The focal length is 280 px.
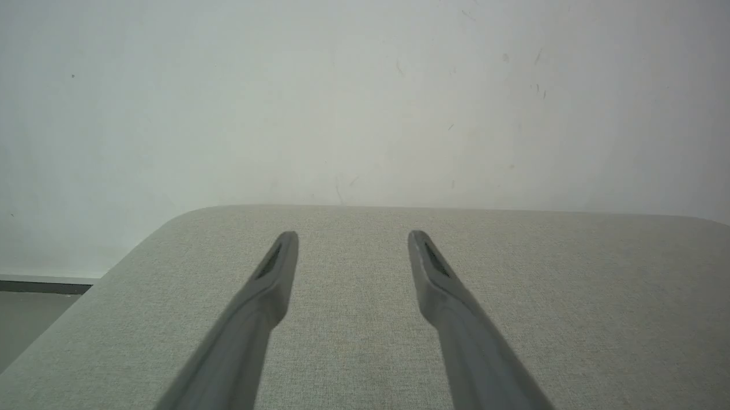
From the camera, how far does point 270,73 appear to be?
21.54 inches

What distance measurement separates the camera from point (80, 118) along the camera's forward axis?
1.920 ft

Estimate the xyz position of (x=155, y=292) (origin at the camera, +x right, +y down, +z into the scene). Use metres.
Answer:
(-0.230, 0.096, 0.308)

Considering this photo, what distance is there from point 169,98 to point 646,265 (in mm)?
845

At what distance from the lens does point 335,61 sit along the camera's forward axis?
0.54 metres

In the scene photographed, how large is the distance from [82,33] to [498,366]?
0.81 m

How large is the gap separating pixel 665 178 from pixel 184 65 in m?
1.11

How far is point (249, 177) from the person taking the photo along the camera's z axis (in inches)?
25.66

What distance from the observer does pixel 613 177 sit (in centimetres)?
65.5

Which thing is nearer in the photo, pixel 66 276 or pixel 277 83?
pixel 277 83

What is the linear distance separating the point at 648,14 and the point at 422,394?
2.507 feet

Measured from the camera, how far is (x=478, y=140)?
2.009ft

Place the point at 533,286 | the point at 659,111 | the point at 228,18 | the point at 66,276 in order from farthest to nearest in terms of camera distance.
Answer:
the point at 66,276
the point at 659,111
the point at 228,18
the point at 533,286

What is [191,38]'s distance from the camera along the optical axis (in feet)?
1.70

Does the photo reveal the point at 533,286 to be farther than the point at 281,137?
No

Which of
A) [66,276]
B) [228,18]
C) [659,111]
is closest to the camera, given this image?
[228,18]

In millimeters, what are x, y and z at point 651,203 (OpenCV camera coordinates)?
(719, -3, 689)

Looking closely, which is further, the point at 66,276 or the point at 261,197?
the point at 66,276

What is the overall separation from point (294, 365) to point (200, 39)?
586 mm

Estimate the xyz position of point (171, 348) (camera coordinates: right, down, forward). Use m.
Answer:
(-0.168, 0.125, 0.244)

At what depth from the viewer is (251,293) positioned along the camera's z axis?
0.07m

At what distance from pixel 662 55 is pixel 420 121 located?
0.50 m

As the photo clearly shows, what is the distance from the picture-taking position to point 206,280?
0.32 meters
